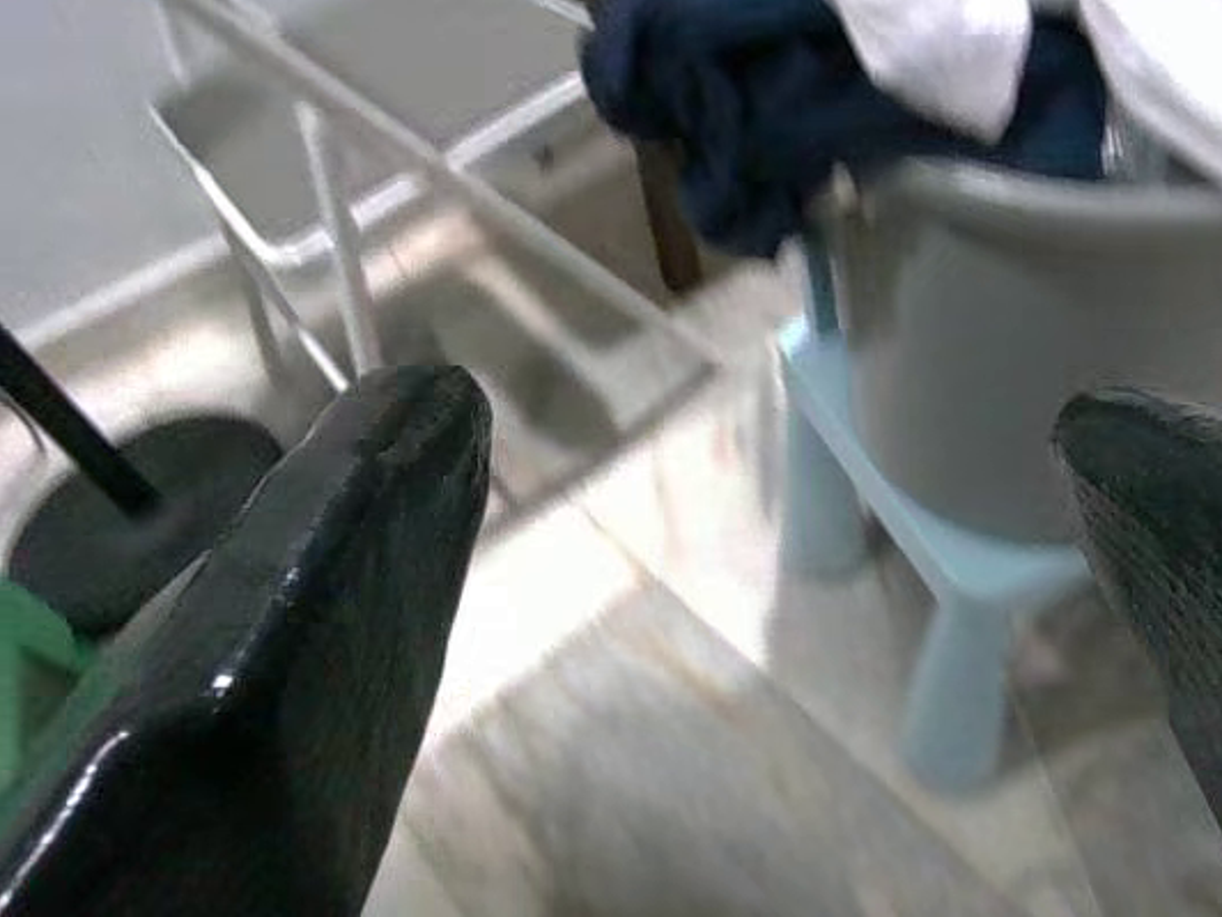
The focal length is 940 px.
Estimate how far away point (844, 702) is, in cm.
89.2
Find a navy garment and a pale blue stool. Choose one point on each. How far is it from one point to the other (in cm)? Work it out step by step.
Navy garment: at (736, 65), depth ≈ 43.9 cm
Pale blue stool: at (986, 582), depth ≈ 64.5 cm
Difference across the image ≈ 33.5 cm
Depth difference = 64.5 - 43.9 = 20.6 cm
Distance = √(difference across the image² + depth difference²) = √(33.5² + 20.6²) = 39.3 cm
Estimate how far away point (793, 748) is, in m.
0.87
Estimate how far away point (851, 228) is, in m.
0.52
